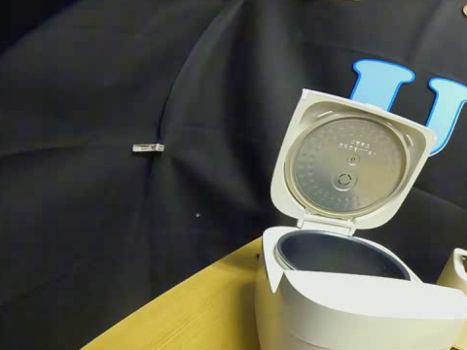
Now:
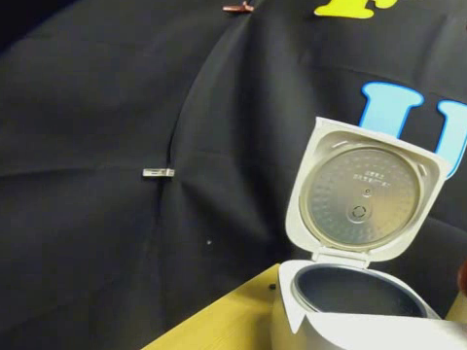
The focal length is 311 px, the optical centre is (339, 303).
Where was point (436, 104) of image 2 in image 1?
[427, 81]
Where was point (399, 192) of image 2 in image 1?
[385, 161]
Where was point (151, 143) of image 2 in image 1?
[141, 120]
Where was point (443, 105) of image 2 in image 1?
[434, 82]
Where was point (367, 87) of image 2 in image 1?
[358, 64]
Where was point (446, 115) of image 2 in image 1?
[437, 91]
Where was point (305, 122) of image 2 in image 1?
[294, 96]
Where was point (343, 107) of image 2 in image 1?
[334, 83]
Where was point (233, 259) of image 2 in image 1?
[221, 230]
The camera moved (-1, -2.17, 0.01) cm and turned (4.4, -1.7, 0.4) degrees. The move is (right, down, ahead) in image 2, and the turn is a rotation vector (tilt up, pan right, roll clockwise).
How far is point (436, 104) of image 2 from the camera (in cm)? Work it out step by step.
Same point in image 1: (427, 81)
Lens distortion: too large to triangulate
Depth by eye ≈ 62.6 cm
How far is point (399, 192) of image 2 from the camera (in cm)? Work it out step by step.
Same point in image 1: (385, 161)
Lens distortion: too large to triangulate
Depth by eye ≈ 48.0 cm
